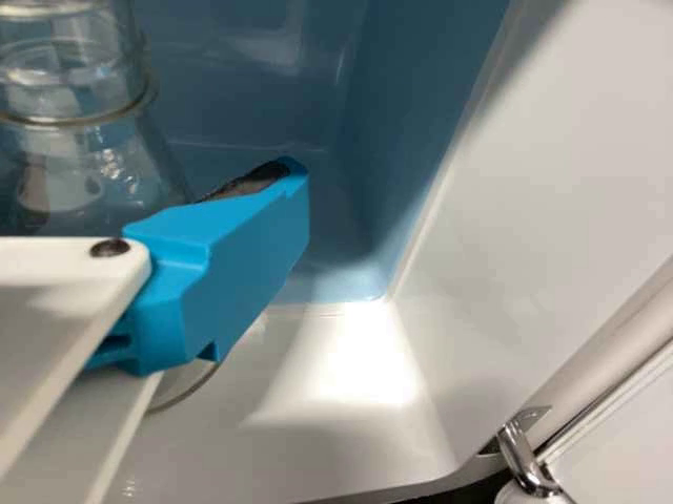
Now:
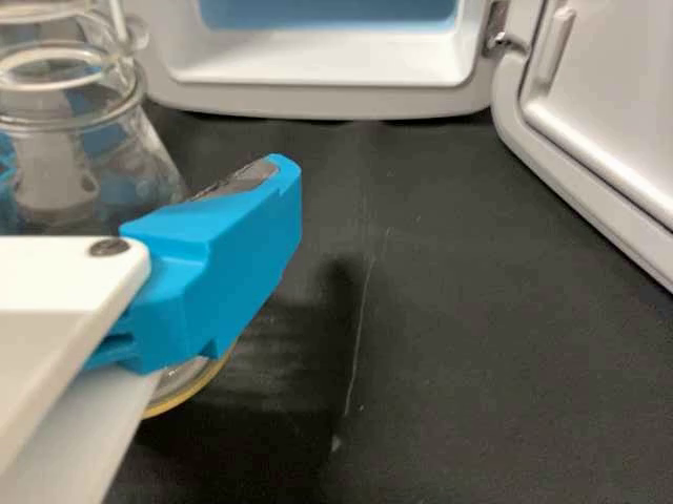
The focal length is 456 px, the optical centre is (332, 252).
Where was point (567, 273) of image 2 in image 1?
out of view
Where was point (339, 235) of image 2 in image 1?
out of view
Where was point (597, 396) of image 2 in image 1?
out of view
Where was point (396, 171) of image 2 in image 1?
out of view
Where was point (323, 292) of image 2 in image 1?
out of view
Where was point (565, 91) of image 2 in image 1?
out of view
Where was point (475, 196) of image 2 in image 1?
out of view
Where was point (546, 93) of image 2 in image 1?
out of view
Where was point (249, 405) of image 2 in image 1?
out of view
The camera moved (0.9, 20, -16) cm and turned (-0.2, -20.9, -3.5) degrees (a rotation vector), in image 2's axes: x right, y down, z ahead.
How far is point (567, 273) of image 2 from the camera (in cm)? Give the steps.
In image 1: out of view, so can't triangulate
Estimated depth ≈ 22.8 cm
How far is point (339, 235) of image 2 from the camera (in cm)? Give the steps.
In image 1: out of view, so can't triangulate
Estimated depth ≈ 25.3 cm
